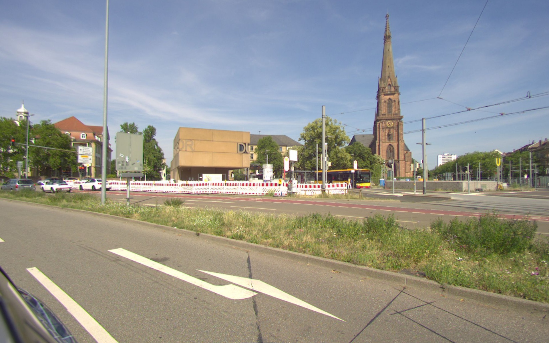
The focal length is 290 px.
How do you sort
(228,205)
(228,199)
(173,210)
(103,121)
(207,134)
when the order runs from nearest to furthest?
(173,210)
(103,121)
(228,205)
(228,199)
(207,134)

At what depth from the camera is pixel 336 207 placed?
14376mm

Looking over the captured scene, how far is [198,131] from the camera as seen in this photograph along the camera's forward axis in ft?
118

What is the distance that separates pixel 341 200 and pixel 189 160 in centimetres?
2250

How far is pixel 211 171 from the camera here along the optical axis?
39840 mm

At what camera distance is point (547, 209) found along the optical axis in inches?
554

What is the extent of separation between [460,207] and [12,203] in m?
26.5

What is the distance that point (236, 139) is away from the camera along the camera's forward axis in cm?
3767

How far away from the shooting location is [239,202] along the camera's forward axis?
17776mm

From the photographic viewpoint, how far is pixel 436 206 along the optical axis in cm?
1619

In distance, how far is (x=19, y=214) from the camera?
11.8 m

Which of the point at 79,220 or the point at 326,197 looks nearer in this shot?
the point at 79,220

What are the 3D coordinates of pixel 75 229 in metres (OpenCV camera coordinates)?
(-5.52, 1.64, 8.09)

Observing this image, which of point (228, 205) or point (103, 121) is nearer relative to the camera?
point (103, 121)

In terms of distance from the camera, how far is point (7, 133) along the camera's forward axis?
79.9 metres

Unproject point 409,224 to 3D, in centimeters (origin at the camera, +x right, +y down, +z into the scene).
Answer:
(460, 174, 943)

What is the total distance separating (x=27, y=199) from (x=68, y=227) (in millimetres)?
15651

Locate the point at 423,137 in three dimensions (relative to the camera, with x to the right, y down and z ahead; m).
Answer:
(14.65, -3.10, 27.31)

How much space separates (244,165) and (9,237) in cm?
3110

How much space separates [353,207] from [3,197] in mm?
23416

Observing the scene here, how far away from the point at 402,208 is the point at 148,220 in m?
11.8

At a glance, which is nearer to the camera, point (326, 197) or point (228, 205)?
point (228, 205)

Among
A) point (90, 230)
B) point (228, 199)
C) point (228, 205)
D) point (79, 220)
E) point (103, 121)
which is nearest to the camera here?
point (90, 230)
